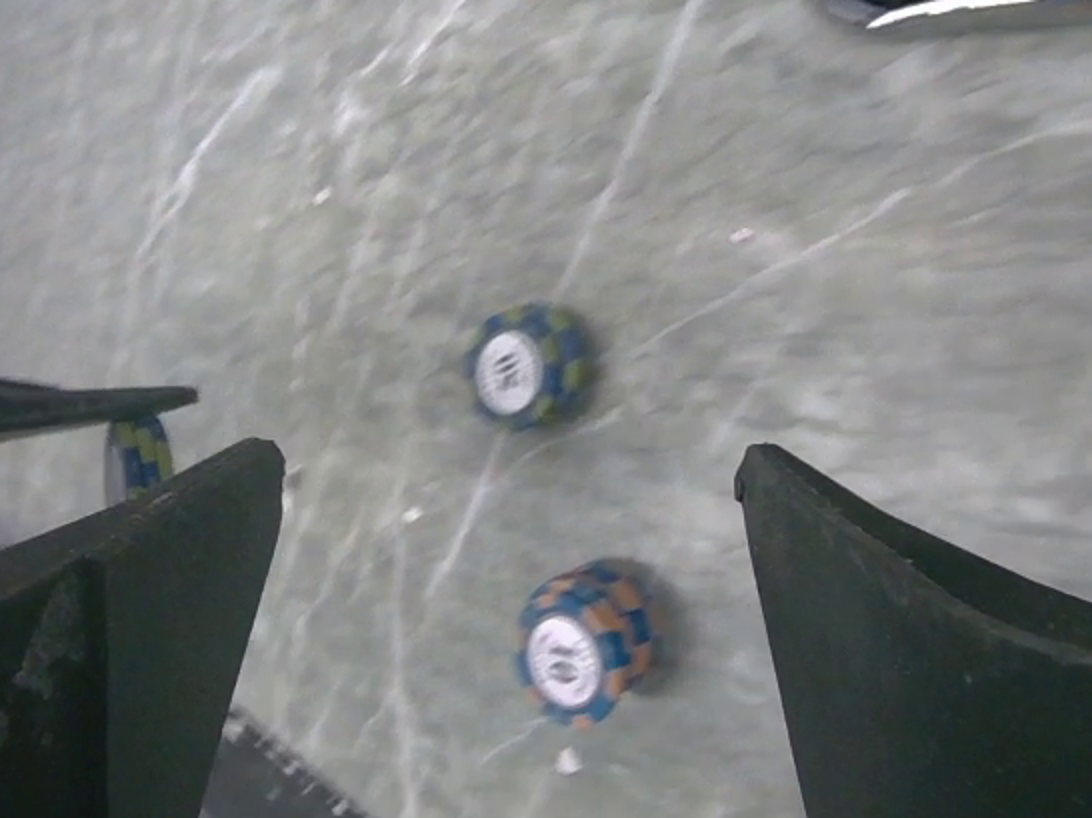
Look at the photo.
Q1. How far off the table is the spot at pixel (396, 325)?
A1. 0.000 m

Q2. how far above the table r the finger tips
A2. 0.114 m

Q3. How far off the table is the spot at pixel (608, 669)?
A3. 0.023 m

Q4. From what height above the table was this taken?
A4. 0.223 m

